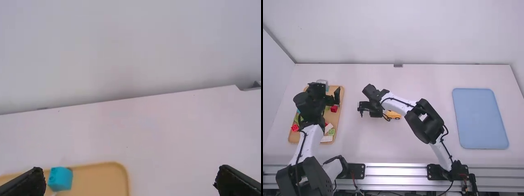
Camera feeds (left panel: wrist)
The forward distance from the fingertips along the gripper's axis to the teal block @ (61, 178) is 154 millimetres.
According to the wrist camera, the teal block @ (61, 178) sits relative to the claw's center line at 167 millimetres down.
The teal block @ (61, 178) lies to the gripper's left.
